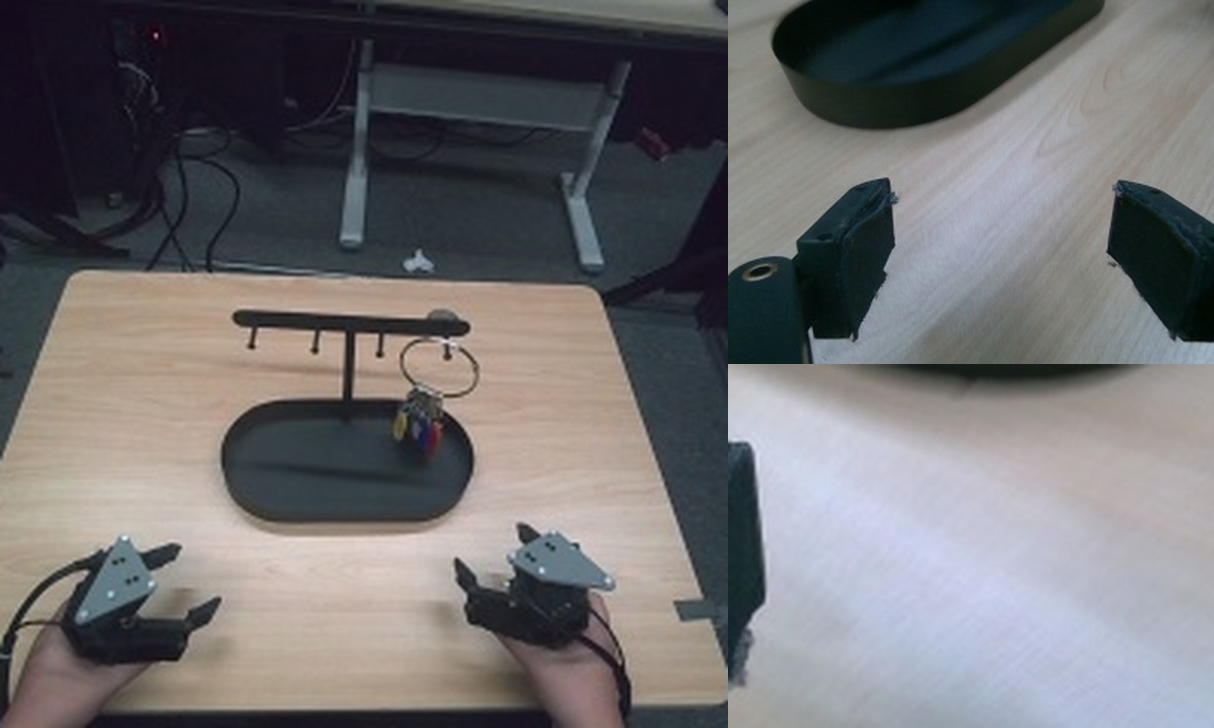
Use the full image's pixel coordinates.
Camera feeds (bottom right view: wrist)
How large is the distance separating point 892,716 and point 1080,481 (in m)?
0.07

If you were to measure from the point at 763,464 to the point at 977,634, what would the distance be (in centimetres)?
6.1

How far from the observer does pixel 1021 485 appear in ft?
0.54

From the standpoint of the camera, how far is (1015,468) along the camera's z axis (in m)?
0.17

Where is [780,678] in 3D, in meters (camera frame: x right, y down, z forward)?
(-0.034, 0.023, 0.136)

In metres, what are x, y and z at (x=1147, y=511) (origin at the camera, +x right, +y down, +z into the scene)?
(0.039, -0.008, 0.163)

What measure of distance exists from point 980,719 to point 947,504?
47 mm

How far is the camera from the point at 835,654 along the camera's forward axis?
139 mm

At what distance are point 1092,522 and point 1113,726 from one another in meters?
0.04

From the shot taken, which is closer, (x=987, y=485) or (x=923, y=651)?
(x=923, y=651)

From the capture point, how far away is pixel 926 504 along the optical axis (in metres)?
0.16

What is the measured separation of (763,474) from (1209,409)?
0.11 meters

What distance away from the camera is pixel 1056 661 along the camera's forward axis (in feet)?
0.47

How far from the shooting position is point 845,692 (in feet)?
0.44

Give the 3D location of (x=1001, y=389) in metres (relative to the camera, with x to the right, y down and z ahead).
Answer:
(0.008, -0.039, 0.179)

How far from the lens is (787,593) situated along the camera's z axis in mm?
145

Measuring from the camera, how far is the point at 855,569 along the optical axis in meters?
0.15

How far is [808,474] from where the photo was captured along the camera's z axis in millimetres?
161

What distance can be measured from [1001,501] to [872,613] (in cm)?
3.8

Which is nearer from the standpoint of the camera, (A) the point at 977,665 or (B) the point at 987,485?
(A) the point at 977,665
